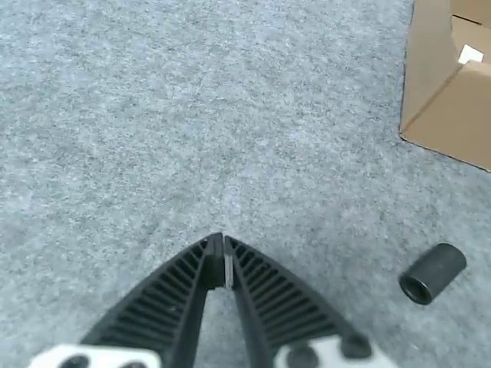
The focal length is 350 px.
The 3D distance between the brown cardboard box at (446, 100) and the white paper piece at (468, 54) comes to 5.3 inches.
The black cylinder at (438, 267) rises 0.7 inches from the table.
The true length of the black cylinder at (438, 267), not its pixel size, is 1.4 inches.
